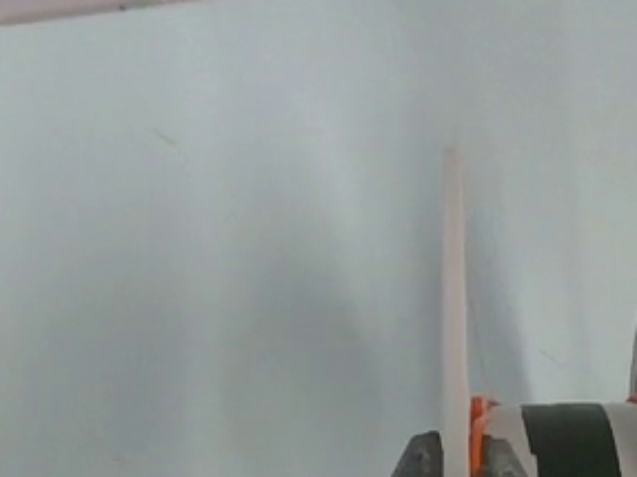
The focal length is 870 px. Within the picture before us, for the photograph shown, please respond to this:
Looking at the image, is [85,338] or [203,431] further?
[85,338]

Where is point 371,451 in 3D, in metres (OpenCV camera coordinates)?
(0.023, 0.096, 0.385)

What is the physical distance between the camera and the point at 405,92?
0.45 m

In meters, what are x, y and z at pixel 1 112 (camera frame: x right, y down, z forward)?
(-0.161, -0.063, 0.496)

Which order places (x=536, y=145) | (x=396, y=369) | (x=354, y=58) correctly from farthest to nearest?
(x=354, y=58)
(x=536, y=145)
(x=396, y=369)

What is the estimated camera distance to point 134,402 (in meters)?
0.42

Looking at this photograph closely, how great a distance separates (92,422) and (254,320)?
88mm

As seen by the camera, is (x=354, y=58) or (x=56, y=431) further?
(x=354, y=58)

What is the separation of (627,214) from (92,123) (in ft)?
0.90

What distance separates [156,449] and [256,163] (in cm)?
14.8

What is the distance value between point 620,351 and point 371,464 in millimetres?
124

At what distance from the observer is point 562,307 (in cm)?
39.1

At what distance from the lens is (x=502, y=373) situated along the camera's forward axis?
1.265 ft

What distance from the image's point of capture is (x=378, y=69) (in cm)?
46.0

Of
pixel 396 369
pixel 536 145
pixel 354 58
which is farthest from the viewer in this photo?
pixel 354 58

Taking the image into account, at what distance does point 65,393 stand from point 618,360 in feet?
0.85

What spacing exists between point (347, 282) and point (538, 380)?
0.10 meters

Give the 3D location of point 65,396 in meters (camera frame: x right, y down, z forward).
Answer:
(-0.117, 0.075, 0.428)

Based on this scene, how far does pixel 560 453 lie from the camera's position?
0.17 m

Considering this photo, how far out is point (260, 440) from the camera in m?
0.40

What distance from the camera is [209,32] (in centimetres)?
48.9

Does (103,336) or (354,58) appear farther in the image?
(354,58)

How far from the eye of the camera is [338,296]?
0.42 meters
